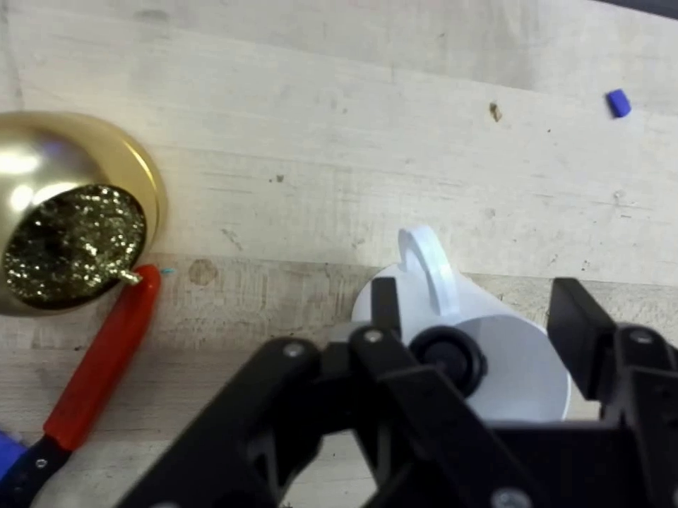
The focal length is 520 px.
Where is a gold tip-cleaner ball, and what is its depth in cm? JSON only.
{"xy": [41, 212], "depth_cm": 15.5}
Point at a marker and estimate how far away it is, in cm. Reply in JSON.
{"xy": [445, 355], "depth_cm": 15.8}
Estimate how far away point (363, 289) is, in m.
0.252
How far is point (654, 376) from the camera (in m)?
0.101
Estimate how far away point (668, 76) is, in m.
0.262
